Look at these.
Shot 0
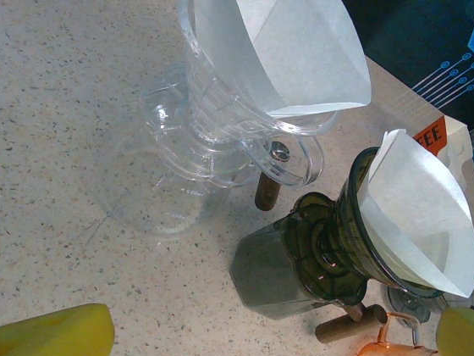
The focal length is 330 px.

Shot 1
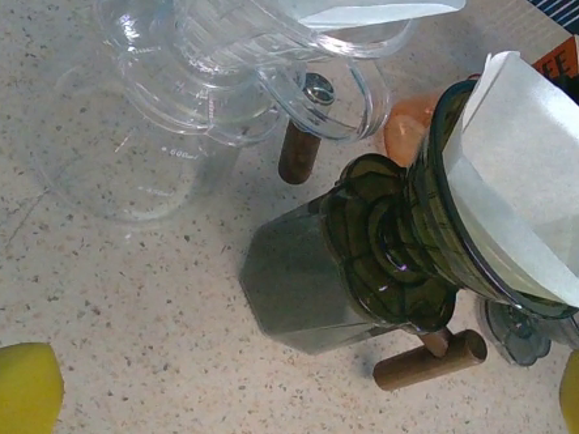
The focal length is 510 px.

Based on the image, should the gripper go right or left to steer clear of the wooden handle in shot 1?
Left

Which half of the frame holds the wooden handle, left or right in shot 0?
Right

